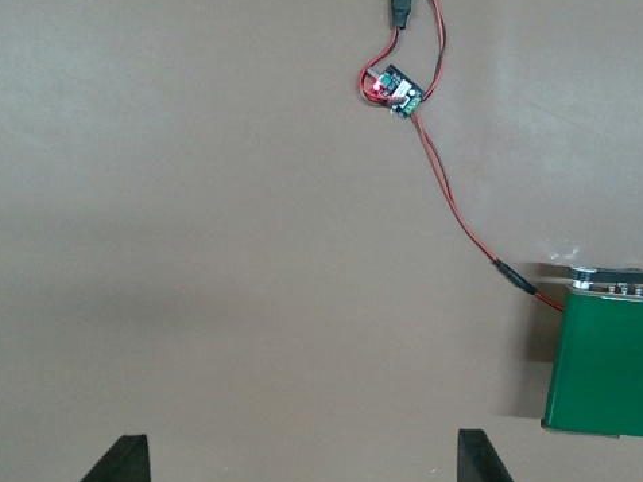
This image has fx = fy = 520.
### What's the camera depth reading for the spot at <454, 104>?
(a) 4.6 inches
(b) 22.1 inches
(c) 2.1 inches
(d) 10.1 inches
b

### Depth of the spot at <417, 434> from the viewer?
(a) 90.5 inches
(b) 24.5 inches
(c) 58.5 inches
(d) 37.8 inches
b

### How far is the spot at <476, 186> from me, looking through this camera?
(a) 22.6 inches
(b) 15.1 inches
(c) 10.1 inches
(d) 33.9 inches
a

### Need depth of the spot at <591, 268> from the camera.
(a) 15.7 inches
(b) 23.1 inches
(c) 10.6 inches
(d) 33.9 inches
b

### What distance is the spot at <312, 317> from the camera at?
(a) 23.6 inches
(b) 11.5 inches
a

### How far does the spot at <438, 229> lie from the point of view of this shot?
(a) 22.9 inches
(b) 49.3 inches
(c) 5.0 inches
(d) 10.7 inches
a

